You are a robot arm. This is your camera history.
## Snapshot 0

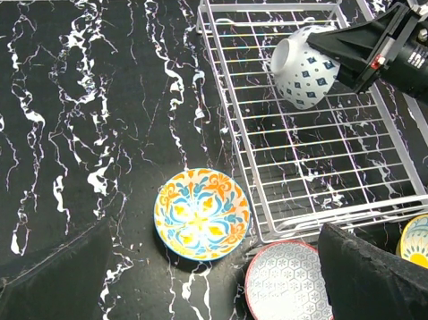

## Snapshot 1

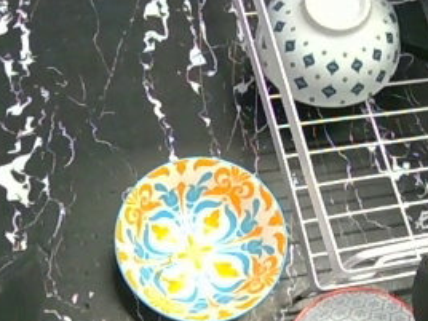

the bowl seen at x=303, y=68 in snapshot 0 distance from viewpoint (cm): 45
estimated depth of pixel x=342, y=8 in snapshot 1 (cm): 46
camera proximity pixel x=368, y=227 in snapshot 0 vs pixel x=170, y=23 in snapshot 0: pixel x=368, y=227 in snapshot 0
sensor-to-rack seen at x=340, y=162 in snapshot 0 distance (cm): 56
